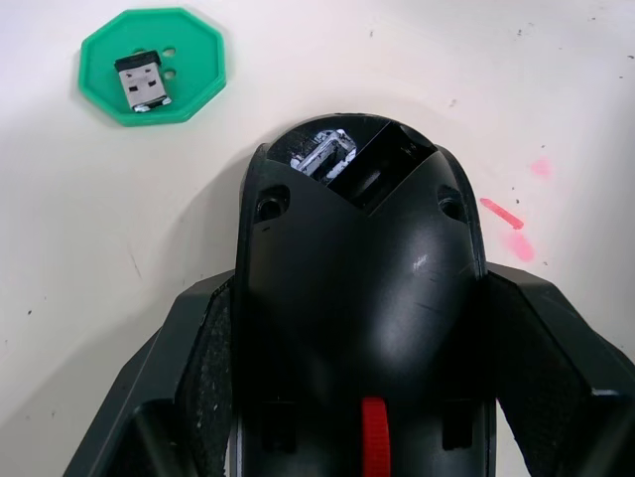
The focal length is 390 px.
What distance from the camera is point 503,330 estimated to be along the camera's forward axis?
0.08m

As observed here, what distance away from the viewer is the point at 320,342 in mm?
77

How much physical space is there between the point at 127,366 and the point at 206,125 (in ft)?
0.28

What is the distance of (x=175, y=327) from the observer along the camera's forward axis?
66 mm

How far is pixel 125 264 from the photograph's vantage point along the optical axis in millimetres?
107

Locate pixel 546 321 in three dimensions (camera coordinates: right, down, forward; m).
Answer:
(0.038, 0.014, 0.066)

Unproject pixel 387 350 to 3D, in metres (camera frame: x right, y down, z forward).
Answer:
(0.013, 0.022, 0.077)

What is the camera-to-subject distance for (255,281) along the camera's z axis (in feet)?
0.27

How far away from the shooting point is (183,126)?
0.12m

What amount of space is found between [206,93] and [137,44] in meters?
0.03

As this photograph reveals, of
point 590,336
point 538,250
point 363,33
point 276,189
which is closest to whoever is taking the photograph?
point 590,336

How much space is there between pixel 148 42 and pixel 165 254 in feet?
0.26

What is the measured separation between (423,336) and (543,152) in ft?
0.29

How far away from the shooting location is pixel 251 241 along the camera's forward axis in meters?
0.09

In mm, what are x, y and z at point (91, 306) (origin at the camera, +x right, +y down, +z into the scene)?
(-62, 19, 102)

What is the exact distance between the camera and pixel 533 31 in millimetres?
151

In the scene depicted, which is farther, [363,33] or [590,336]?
[363,33]

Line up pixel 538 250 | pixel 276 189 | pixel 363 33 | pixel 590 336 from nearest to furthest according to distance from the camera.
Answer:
1. pixel 590 336
2. pixel 276 189
3. pixel 538 250
4. pixel 363 33

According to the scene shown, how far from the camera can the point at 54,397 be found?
0.306 ft

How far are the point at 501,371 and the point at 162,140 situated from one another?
0.372ft

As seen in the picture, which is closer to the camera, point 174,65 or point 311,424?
point 311,424

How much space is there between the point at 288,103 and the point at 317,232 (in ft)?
0.21

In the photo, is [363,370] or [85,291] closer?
[363,370]
